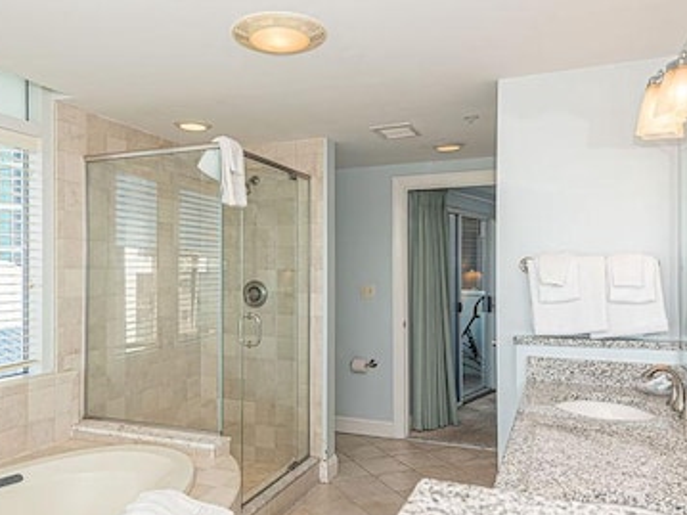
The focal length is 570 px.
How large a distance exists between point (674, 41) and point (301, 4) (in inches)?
54.8

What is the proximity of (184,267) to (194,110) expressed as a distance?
891mm

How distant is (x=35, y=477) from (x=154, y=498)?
0.83 meters

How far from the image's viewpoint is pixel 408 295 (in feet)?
15.7

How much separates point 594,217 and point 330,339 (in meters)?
1.90

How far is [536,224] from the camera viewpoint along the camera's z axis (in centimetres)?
251

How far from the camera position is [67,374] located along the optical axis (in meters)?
2.86

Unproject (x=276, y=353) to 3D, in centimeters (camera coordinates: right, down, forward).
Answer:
(-43, 60, 353)

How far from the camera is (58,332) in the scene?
2.84 meters

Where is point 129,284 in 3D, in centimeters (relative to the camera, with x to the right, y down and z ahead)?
(-124, 15, 320)

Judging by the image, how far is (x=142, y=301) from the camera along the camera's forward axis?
10.6ft

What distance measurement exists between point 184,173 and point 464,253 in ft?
13.0

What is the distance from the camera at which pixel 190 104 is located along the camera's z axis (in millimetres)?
2971

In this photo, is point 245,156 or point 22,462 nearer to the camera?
point 22,462

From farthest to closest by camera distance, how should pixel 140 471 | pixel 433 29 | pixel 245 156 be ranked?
1. pixel 245 156
2. pixel 140 471
3. pixel 433 29

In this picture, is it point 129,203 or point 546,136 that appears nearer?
point 546,136

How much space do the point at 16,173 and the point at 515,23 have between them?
233 cm

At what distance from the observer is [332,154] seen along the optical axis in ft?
12.7

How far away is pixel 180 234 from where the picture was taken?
10.7 feet

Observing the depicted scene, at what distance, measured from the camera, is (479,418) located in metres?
5.33

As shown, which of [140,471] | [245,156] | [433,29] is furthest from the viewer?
[245,156]

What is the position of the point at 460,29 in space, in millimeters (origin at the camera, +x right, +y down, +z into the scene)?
(413, -819, 2090)

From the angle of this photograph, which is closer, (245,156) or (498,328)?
(498,328)
